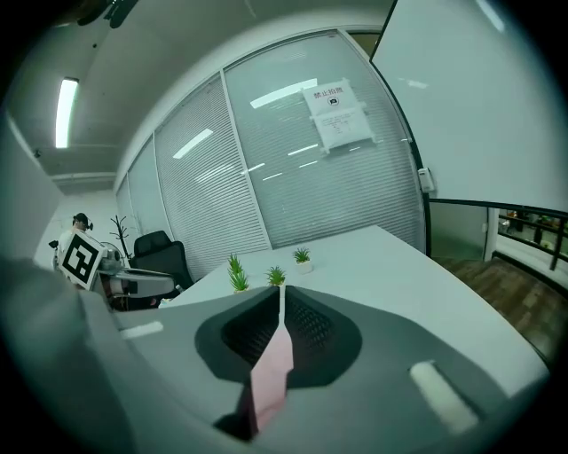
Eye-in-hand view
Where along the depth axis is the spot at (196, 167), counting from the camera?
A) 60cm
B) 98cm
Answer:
B) 98cm
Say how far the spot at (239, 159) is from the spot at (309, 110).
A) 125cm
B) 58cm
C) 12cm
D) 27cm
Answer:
B) 58cm
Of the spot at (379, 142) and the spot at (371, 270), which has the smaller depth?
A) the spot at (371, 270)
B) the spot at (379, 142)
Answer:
A) the spot at (371, 270)
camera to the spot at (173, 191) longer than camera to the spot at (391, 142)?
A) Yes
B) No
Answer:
A) Yes
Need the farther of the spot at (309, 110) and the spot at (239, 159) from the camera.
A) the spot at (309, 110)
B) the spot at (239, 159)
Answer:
B) the spot at (239, 159)
